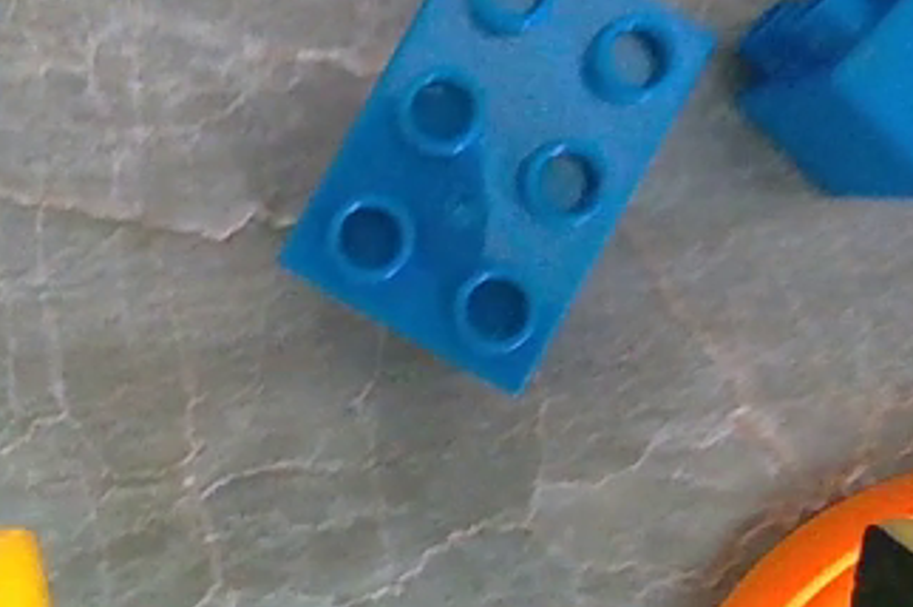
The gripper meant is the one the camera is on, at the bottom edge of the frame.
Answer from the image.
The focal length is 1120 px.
Q: Tell me the along-axis distance from the gripper's tips to the upturned blue brick at (500, 146). In meters, please. A rough figure will do. Digits only.
A: 0.05
Q: I'd like to know the vertical offset, gripper frame, from my fingers' line to the upturned blue brick at (500, 146). In meters, please. A rough figure will do.
A: up by 0.02
